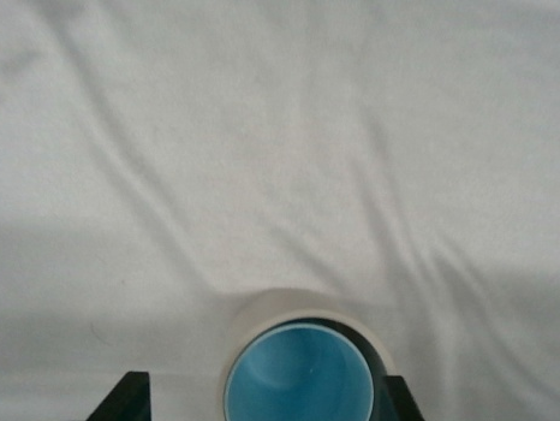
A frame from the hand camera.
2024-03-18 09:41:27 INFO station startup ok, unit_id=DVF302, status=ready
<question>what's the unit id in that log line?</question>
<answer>DVF302</answer>
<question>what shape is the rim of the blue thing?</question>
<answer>round, like a circle</answer>
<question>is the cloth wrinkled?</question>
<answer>yes, it has several creases in it.</answer>
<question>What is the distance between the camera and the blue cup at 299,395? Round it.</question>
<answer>Around 12 in.</answer>
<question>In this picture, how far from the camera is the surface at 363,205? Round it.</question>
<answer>Around 13 in.</answer>
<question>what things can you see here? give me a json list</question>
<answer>["blue cup", "off-white cup or ring around it", "white cloth", "black gripper fingers"]</answer>
